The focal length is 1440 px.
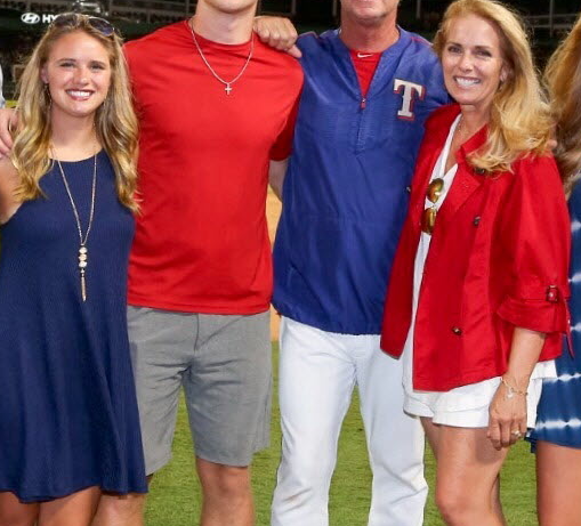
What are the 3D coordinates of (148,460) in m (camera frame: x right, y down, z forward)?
(-0.45, 0.62, 4.55)

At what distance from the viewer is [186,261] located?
4534mm

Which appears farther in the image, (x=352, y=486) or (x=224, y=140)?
(x=352, y=486)

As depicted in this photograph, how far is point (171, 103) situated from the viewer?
14.9 feet

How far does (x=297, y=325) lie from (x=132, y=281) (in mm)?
594

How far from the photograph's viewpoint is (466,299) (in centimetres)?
414

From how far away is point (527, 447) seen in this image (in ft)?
27.0

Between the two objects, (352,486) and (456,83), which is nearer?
(456,83)

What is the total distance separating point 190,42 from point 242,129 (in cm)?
38

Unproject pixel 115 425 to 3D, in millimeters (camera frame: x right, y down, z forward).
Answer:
(-521, 484, 4299)

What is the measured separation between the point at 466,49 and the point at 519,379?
0.99 metres

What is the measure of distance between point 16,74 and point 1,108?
163 ft

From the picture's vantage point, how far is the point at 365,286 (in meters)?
4.70

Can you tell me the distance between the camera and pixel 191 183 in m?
4.52

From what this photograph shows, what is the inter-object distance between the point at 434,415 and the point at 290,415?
70 cm

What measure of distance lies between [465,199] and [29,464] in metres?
1.50

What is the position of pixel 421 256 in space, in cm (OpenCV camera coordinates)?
(40, -2, 435)

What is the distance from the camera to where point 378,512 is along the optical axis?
4.91 m

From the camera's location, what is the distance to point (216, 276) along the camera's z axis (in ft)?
14.9

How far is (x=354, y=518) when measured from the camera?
22.2 feet

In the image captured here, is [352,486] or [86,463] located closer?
[86,463]
